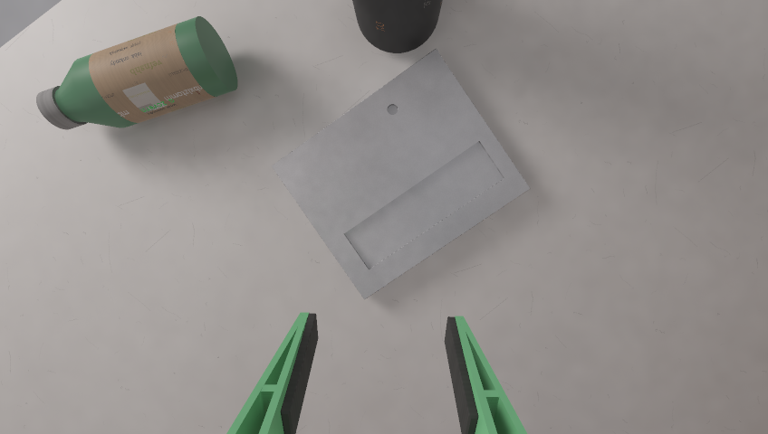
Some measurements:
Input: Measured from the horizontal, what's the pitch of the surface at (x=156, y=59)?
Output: About 7°.
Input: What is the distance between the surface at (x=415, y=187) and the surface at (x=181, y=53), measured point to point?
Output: About 19.0 centimetres.
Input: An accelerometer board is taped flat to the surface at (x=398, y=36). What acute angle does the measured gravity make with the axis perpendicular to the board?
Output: About 90°.
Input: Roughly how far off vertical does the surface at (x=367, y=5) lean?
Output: About 0°.
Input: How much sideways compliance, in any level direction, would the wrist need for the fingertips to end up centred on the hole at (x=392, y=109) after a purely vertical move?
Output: About 11.1 centimetres.
